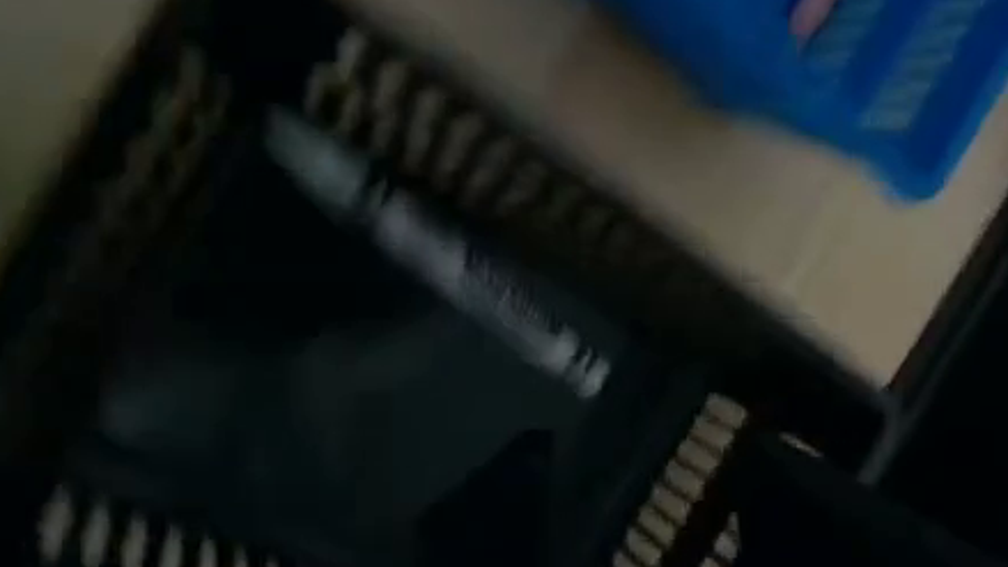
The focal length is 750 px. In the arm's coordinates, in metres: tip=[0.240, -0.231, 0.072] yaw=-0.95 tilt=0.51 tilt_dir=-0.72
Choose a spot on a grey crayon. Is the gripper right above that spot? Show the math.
Grey crayon: at (451, 260)
Where the gripper would land: (474, 354)
Offset right in the image ≈ -0.005 m
Offset up in the image ≈ 0.022 m
Image right, in the arm's axes = (cos(yaw), sin(yaw)) = (cos(-0.95), sin(-0.95)) = (0.582, -0.813)
Image up, in the arm's axes = (-sin(yaw), cos(yaw)) = (0.813, 0.582)
Move = offset right · image right + offset up · image up = -0.005 · (0.582, -0.813) + 0.022 · (0.813, 0.582) = (0.015, 0.017) m
Goal = tip + move = (0.240, -0.231) + (0.015, 0.017) = (0.255, -0.214) m
Distance to move = √(0.015² + 0.017²) = 0.023 m
Lined up (within 0.02 m)? 0.023 ≥ 0.02, so no
